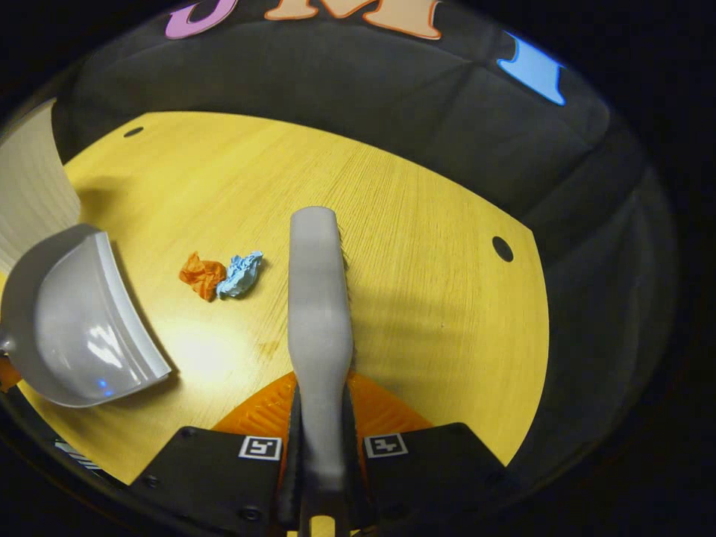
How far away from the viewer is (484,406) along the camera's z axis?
0.203 metres

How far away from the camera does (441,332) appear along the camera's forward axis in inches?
9.09

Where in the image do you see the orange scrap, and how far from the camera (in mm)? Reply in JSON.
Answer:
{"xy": [201, 274], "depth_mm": 172}

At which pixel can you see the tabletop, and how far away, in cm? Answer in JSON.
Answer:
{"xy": [438, 298], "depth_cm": 25.6}

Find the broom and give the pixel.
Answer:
(319,298)

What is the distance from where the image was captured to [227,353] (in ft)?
0.533

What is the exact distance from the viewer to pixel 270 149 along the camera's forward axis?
311mm

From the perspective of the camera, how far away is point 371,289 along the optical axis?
0.234 m

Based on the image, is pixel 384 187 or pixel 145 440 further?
pixel 384 187

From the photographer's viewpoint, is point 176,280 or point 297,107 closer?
point 176,280

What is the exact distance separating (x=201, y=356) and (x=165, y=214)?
0.630 ft

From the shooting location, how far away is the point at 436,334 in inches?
8.97

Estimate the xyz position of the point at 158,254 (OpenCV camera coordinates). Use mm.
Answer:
(-196, -22, 186)

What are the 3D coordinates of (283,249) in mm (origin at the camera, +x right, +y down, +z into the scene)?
(-70, -22, 226)

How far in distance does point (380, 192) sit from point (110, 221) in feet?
1.186

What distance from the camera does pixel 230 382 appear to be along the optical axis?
151 millimetres

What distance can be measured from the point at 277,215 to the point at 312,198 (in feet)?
0.170

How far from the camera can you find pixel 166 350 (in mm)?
144

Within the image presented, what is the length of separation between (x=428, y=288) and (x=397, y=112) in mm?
335

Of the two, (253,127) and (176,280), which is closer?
(176,280)
